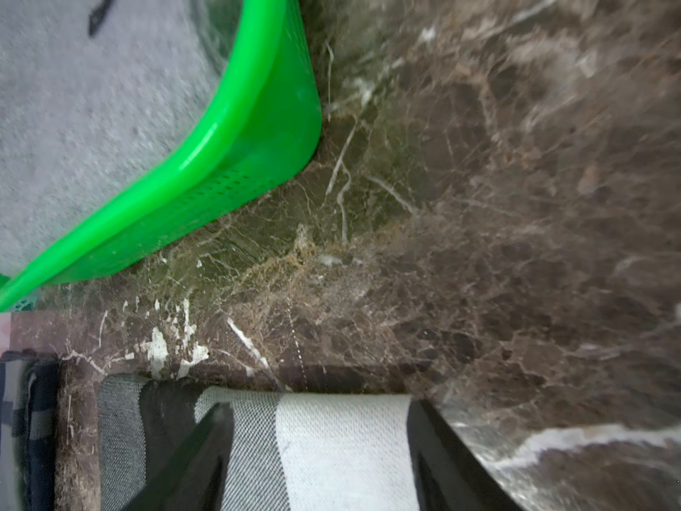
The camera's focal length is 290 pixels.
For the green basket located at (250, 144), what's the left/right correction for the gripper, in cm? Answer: Left by 3.2 centimeters
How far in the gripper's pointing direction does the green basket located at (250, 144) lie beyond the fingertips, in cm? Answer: 7.9 centimeters
